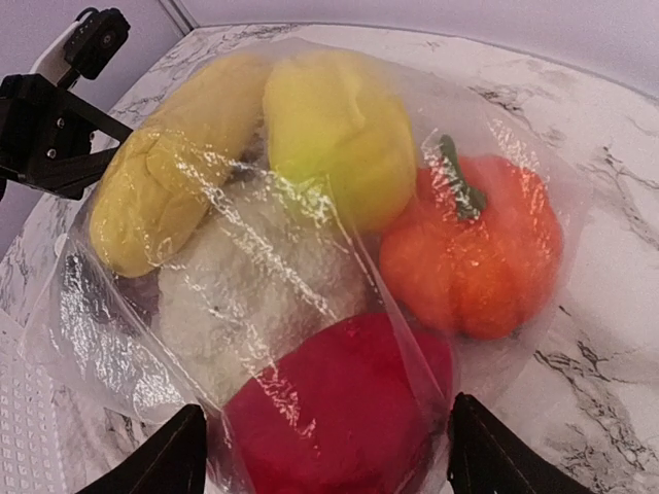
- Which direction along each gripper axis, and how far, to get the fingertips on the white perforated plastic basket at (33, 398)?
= left 28.8 cm, down 16.1 cm, forward 9.7 cm
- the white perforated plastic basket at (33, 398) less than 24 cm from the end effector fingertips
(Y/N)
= N
